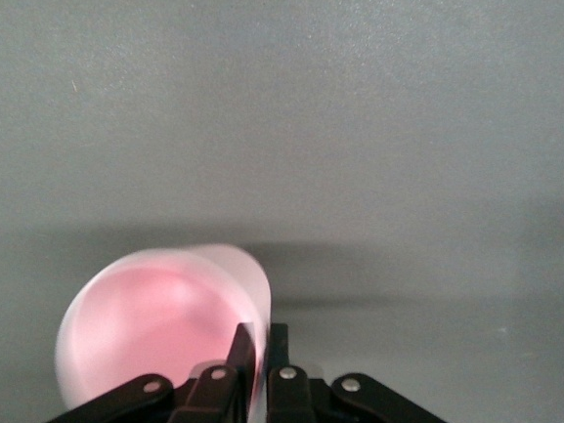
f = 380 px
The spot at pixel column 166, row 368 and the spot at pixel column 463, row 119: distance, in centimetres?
Straight line: 20.8 centimetres.
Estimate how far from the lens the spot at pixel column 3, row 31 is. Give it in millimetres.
I'd estimate 212 millimetres.
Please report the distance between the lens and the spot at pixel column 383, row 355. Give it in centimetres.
Somewhere near 24.8 centimetres.
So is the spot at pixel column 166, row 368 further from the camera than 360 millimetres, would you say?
no
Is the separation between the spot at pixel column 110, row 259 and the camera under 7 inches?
no
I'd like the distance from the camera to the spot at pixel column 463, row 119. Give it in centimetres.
22.2 centimetres or so.
